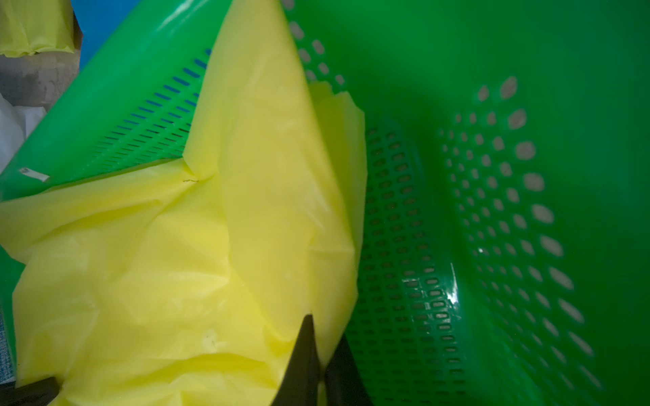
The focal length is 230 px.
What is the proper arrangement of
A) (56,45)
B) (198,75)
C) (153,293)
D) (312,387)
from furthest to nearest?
(56,45) > (153,293) > (198,75) > (312,387)

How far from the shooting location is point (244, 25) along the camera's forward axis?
7.6cm

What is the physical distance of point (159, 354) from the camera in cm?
16.0

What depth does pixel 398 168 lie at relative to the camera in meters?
0.15

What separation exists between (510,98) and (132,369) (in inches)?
10.32

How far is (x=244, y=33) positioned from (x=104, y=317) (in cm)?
22.0

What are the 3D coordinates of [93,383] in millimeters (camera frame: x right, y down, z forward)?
(-171, 128, 171)

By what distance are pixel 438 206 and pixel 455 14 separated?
0.310 feet

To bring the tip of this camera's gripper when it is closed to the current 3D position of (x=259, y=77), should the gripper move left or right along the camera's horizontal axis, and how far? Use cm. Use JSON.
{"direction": "left", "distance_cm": 2.2}

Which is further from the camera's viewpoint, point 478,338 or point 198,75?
point 478,338

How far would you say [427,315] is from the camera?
14.6cm

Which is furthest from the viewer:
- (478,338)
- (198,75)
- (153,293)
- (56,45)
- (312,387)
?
(56,45)

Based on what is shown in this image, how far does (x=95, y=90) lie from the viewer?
0.11 metres

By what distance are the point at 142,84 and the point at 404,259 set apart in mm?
169

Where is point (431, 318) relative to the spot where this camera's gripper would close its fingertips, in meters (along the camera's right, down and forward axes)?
(0.069, 0.019, 0.050)

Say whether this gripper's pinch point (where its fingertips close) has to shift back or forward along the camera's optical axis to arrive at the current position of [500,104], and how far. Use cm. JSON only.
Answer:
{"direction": "back", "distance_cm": 1.9}

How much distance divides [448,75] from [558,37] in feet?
0.11

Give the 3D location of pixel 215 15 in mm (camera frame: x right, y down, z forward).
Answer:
(-38, -61, 81)

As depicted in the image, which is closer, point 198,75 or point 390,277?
point 198,75

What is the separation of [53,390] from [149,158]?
0.18 meters

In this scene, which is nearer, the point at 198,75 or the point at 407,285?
the point at 198,75

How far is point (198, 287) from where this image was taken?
149 mm

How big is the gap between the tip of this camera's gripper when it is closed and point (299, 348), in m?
0.02

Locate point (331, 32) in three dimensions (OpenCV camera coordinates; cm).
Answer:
(0.4, -6.0, 8.6)

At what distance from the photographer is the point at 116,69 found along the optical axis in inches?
3.86

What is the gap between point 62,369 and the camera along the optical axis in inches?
6.79

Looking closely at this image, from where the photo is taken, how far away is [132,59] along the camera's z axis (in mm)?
95
